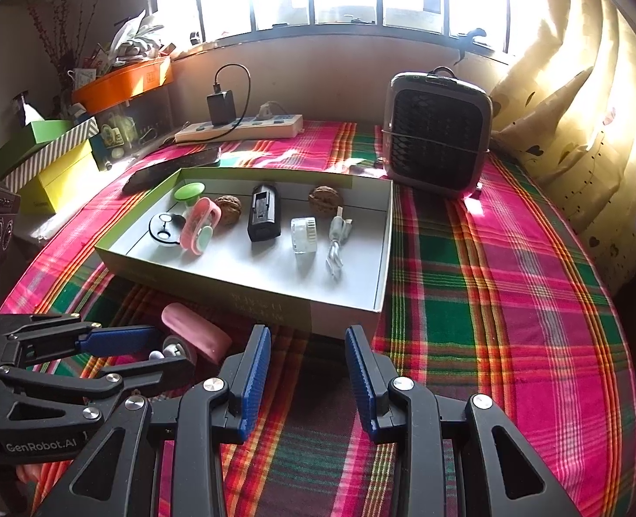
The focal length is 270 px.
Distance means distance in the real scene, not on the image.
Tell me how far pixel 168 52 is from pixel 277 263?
656 mm

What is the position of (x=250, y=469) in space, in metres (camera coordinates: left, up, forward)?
(0.034, -0.109, 0.105)

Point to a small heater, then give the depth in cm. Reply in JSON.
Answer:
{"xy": [436, 131], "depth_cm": 23.4}

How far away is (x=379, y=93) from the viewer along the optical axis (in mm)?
476

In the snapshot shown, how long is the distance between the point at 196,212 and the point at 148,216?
74 millimetres

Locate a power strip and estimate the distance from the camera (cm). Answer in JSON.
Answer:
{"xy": [241, 127], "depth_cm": 43.2}

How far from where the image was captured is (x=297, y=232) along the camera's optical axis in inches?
7.98

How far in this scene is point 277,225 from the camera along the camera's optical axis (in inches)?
8.78

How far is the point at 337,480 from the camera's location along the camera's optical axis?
10.2 centimetres

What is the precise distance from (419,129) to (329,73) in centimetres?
35.5

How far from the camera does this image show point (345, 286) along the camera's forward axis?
0.192 metres

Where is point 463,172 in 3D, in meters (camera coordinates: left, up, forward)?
(-0.154, 0.091, 0.244)

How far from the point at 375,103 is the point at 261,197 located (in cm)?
40.8

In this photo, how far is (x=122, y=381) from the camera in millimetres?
87

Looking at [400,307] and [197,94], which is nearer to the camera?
[400,307]

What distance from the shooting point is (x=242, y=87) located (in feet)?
1.728

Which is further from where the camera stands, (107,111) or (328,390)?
(107,111)

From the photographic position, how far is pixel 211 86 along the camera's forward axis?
53.3 cm

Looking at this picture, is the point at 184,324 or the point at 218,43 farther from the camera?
the point at 218,43
